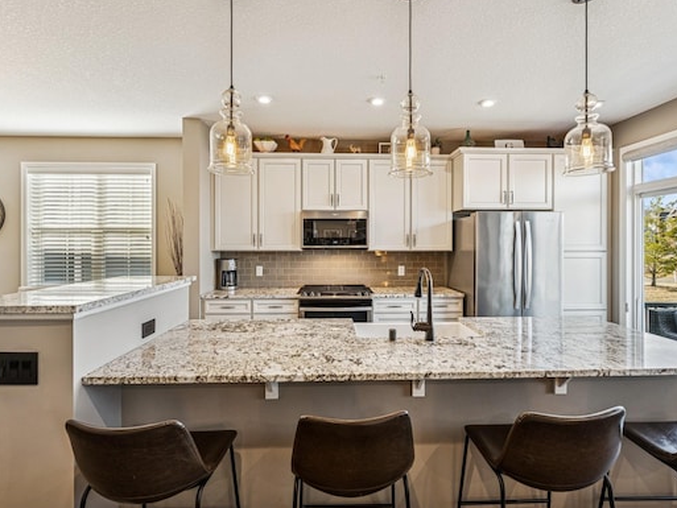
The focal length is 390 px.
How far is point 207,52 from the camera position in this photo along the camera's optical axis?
8.17ft

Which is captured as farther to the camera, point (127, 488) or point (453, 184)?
point (453, 184)

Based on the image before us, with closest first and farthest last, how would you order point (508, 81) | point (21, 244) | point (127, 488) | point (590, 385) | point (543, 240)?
point (127, 488)
point (590, 385)
point (508, 81)
point (543, 240)
point (21, 244)

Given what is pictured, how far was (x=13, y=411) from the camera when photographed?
1.51 meters

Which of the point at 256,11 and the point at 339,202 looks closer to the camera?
the point at 256,11

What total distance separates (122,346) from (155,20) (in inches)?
68.0

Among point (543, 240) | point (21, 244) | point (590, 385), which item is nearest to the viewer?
point (590, 385)

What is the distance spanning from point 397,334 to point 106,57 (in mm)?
2578

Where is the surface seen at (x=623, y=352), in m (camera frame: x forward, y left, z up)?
(1.77, -1.29, -0.45)

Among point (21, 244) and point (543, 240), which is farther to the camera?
point (21, 244)

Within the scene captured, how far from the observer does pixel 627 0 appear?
6.32ft

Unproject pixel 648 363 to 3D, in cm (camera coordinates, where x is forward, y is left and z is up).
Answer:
(160, -127, -45)

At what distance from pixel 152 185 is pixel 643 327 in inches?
212

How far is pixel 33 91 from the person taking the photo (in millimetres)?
3152

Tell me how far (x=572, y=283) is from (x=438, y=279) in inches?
53.4

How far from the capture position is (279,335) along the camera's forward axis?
81.8 inches

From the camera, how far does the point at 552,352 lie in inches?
69.7

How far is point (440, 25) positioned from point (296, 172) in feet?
7.51

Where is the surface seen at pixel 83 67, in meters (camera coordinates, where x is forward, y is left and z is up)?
(2.73, 1.76, 1.29)

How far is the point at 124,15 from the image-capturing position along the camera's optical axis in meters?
2.09

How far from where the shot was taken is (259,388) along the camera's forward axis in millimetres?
1821

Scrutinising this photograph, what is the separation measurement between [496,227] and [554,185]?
92 cm

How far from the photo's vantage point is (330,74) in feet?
9.21
